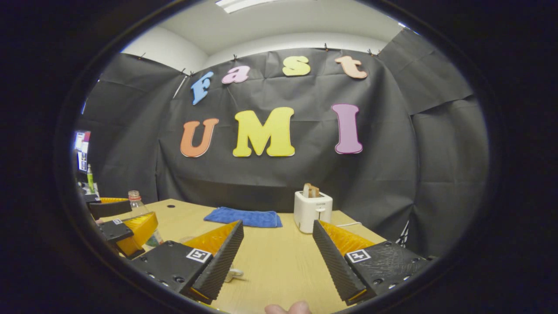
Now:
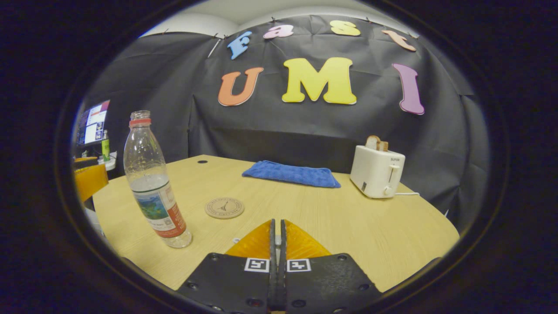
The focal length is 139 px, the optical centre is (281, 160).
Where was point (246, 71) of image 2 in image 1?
[204, 122]
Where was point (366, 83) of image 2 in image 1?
[305, 131]
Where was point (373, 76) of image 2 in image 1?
[312, 123]
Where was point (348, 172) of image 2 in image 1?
[292, 211]
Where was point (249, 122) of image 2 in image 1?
[206, 172]
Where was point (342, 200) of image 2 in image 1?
[280, 238]
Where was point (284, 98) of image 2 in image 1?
[234, 153]
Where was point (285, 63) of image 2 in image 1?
[236, 115]
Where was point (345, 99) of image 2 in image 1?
[285, 151]
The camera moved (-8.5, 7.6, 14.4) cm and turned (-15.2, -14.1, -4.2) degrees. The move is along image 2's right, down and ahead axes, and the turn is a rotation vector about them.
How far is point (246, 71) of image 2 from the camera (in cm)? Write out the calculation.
In image 1: (204, 122)
Lens distortion: too large to triangulate
Estimated depth ≈ 68.8 cm
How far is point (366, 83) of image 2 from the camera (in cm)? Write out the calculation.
In image 1: (305, 131)
Lens distortion: too large to triangulate
Estimated depth ≈ 44.7 cm
